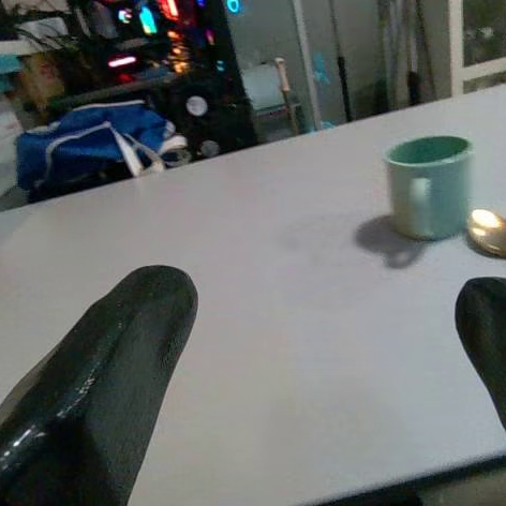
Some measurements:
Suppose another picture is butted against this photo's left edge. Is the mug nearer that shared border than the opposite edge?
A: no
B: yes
A

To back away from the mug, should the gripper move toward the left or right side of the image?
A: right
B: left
B

